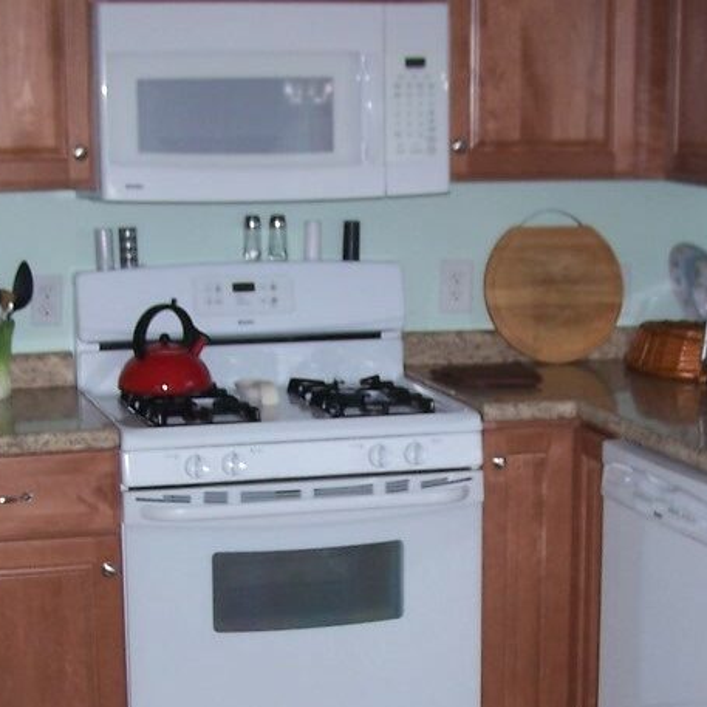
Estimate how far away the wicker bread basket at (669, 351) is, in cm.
430.1
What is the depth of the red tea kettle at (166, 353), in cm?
395.5
